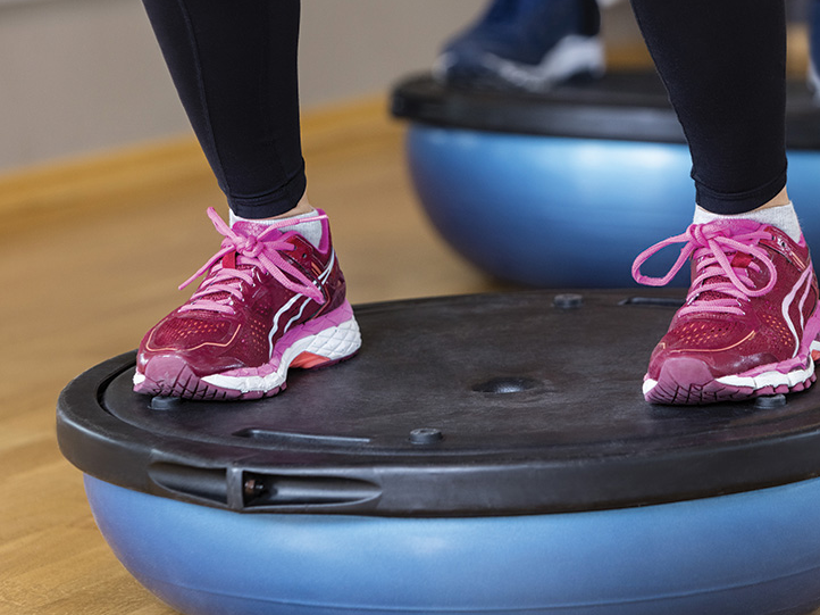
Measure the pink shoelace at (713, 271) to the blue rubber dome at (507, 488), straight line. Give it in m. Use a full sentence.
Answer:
distance from the pink shoelace at (713, 271) to the blue rubber dome at (507, 488) is roughly 0.28 m
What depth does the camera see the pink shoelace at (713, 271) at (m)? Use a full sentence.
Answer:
The pink shoelace at (713, 271) appears at a camera distance of 1.97 m.
